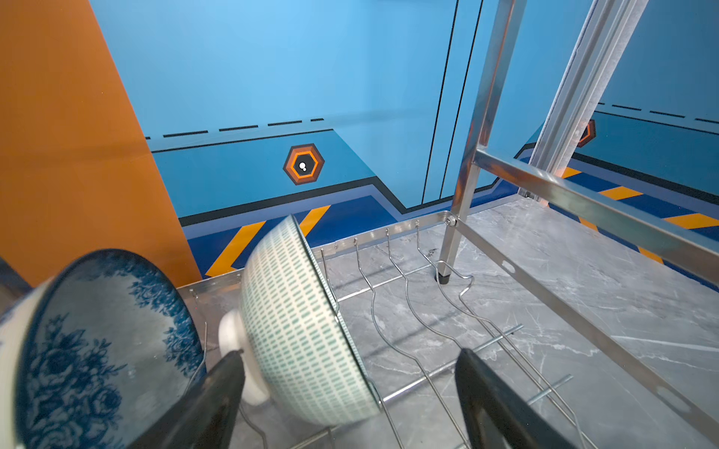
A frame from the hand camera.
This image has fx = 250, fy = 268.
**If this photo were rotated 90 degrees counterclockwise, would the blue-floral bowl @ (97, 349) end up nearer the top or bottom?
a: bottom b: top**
a: bottom

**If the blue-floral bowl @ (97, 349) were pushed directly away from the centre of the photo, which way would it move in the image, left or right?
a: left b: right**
a: left

